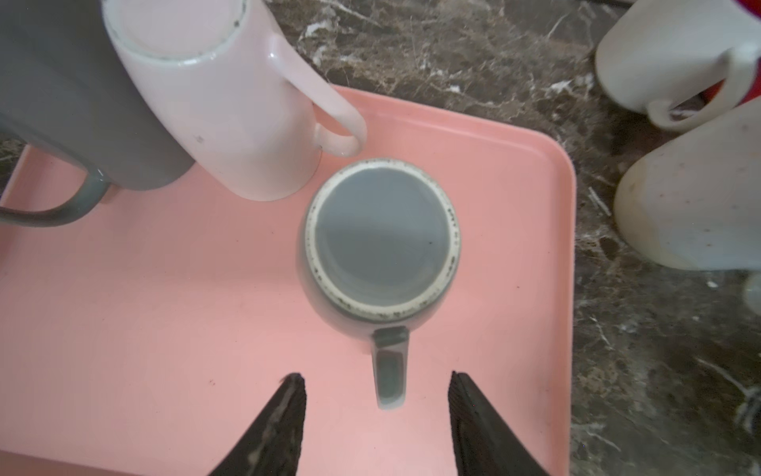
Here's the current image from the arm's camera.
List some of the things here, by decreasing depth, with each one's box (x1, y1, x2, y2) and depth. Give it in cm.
pink tray: [0, 88, 575, 476]; 17.1 cm
white mug: [103, 0, 367, 201]; 10.5 cm
gray mug: [299, 159, 461, 409]; 9.2 cm

